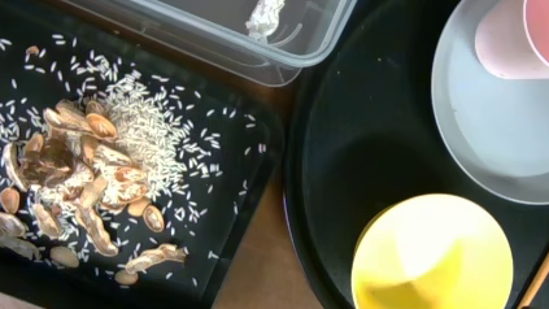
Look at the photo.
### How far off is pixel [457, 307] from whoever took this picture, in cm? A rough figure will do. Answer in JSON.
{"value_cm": 31}

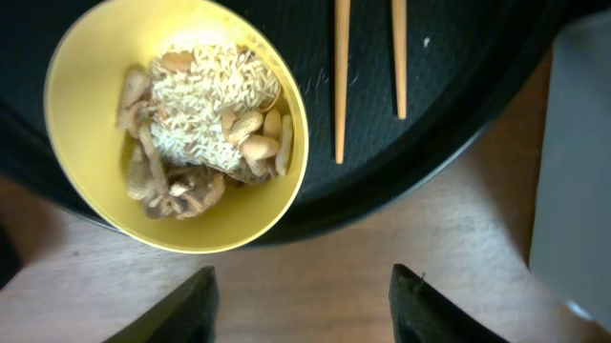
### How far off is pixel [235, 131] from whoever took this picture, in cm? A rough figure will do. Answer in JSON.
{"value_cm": 16}

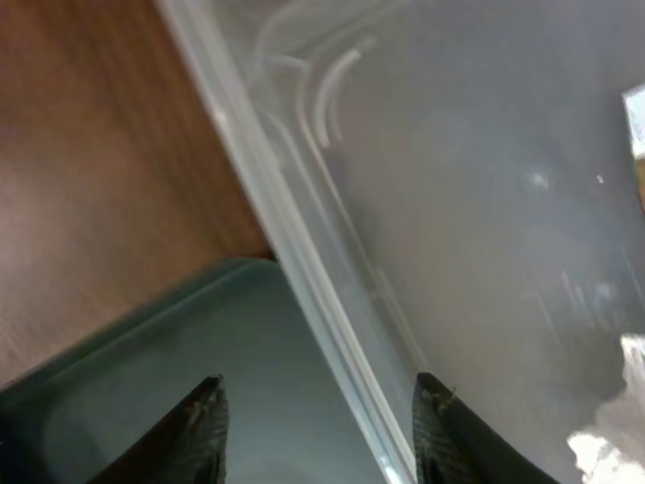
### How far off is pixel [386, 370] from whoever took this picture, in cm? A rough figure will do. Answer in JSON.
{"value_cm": 19}

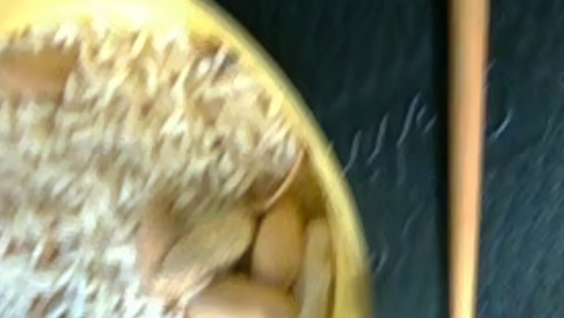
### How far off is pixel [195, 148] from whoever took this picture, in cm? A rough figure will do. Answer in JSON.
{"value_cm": 13}

